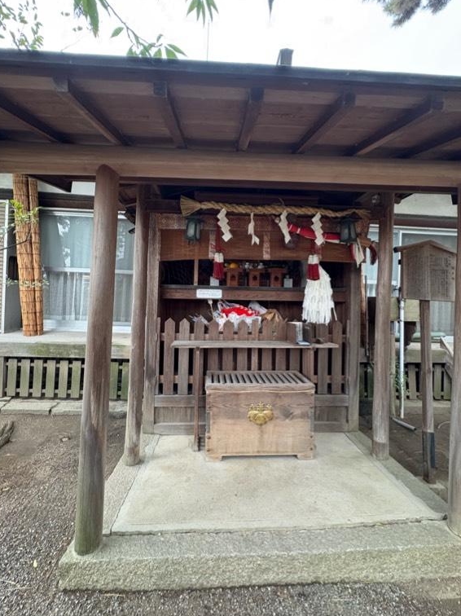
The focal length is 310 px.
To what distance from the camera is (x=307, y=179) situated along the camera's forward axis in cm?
189

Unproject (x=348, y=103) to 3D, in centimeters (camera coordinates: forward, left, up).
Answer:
(133, -51, 89)

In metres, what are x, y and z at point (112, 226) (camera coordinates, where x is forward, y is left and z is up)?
(1.83, 0.70, 0.48)

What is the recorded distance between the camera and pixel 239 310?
3461 millimetres

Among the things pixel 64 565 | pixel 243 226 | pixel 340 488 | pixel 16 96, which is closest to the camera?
pixel 16 96

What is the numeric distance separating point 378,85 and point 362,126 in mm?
303

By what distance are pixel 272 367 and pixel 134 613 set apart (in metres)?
2.22

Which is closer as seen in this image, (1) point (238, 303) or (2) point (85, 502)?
(2) point (85, 502)

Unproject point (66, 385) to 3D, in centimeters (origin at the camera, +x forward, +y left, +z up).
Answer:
(435, 227, -106)

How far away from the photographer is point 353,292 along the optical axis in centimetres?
348

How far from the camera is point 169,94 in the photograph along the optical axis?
4.40 ft

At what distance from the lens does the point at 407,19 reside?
176 inches

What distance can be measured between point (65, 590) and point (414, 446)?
327 cm

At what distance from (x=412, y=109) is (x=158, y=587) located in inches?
108

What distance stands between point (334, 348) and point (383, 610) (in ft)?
7.03

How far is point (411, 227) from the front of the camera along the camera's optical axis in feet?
16.5

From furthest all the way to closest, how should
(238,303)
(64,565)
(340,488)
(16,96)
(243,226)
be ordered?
(238,303) → (243,226) → (340,488) → (64,565) → (16,96)

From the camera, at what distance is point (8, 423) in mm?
3500

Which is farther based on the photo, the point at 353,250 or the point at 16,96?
the point at 353,250

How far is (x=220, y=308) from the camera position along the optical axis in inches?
138

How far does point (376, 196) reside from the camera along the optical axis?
3.20m

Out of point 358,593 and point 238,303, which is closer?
point 358,593

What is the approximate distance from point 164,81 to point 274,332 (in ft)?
8.35
